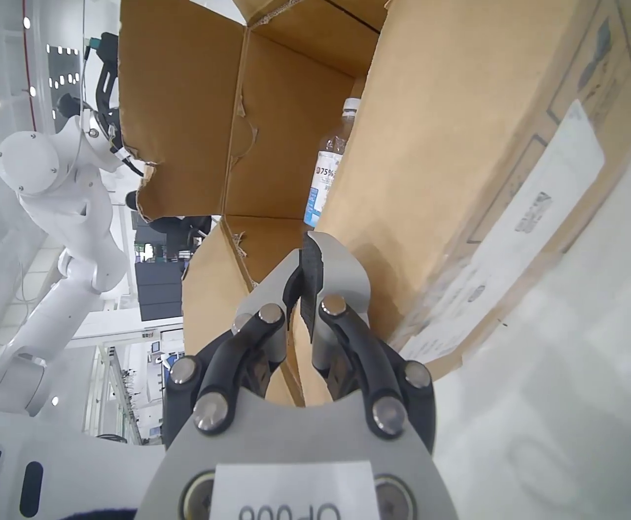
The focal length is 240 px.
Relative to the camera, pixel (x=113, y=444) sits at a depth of 39 centimeters.
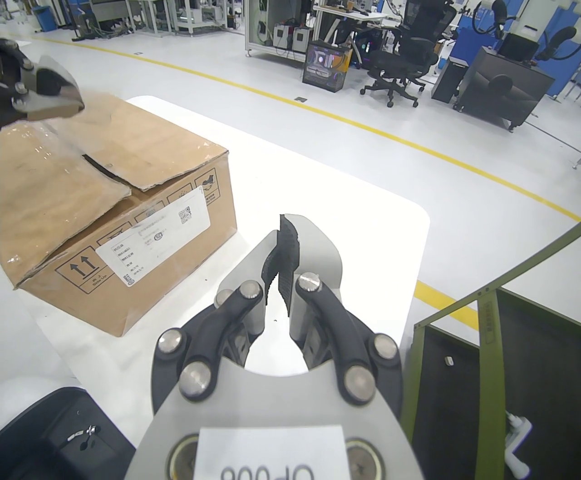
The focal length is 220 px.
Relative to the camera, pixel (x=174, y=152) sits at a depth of 26 centimeters.
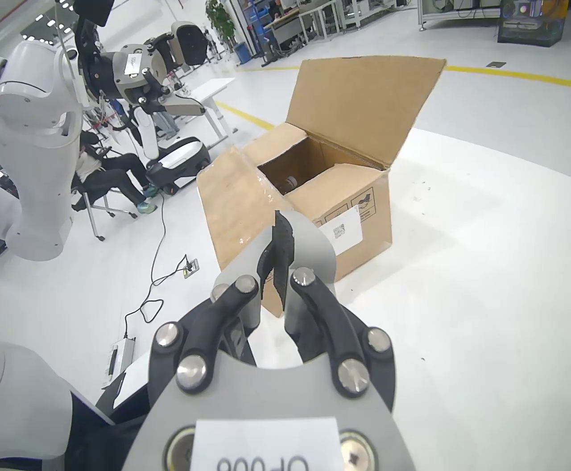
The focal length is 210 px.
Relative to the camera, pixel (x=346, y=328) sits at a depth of 7 centimeters.
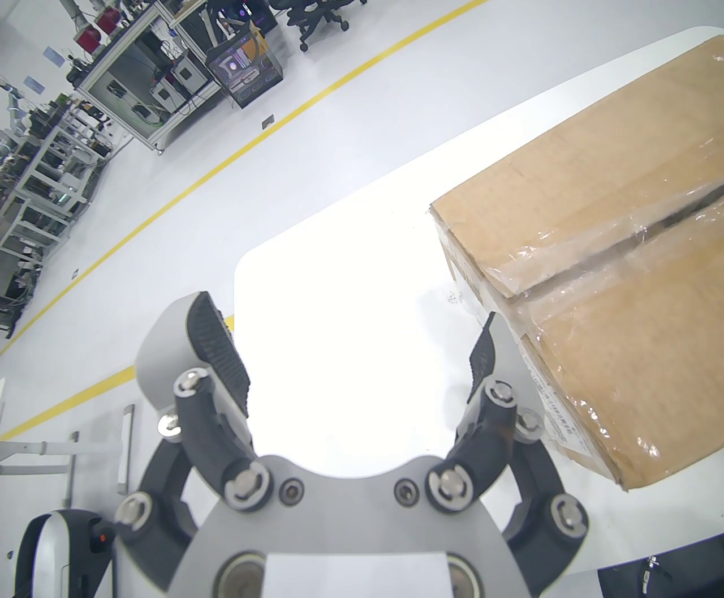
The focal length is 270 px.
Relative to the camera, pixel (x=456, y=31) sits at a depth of 152 centimeters.
